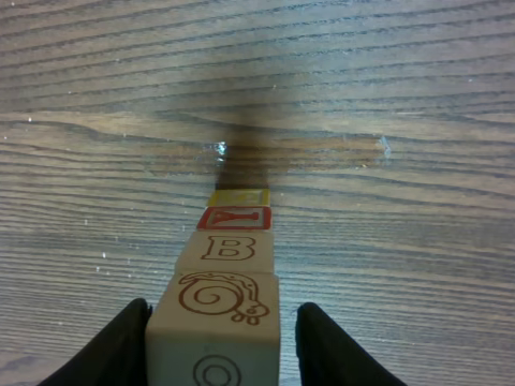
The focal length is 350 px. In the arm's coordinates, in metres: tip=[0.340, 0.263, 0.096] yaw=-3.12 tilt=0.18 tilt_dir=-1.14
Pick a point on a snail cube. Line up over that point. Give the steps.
Snail cube: pixel (212, 325)
Where the gripper would land: (232, 319)
Gap right in the image ≈ -0.003 m
Gap up in the image ≈ 0.011 m
Image right, in the arm's axes = (cos(yaw), sin(yaw)) = (cos(-3.12), sin(-3.12)) = (-1.000, -0.022)
Image up, in the arm's axes = (-sin(yaw), cos(yaw)) = (0.022, -1.000)
Move = gap right · image right + gap up · image up = -0.003 · (-1.000, -0.022) + 0.011 · (0.022, -1.000) = (0.003, -0.011) m
New position = tip + move = (0.340, 0.263) + (0.003, -0.011) = (0.343, 0.252) m
Distance to move = √(0.003² + (-0.011)²) = 0.011 m
Lined up before moving (within 0.02 m)? 0.011 < 0.02, so yes
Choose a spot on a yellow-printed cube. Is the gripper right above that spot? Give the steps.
Yellow-printed cube: pixel (234, 197)
Where the gripper would land: (232, 319)
Gap right in the image ≈ -0.006 m
Gap up in the image ≈ 0.010 m
Image right, in the arm's axes = (cos(yaw), sin(yaw)) = (cos(-3.12), sin(-3.12)) = (-1.000, -0.022)
Image up, in the arm's axes = (-sin(yaw), cos(yaw)) = (0.022, -1.000)
Move = gap right · image right + gap up · image up = -0.006 · (-1.000, -0.022) + 0.010 · (0.022, -1.000) = (0.006, -0.010) m
New position = tip + move = (0.340, 0.263) + (0.006, -0.010) = (0.346, 0.253) m
Distance to move = √(0.006² + (-0.010)²) = 0.012 m
Lined up (within 0.02 m)? 0.012 < 0.02, so yes
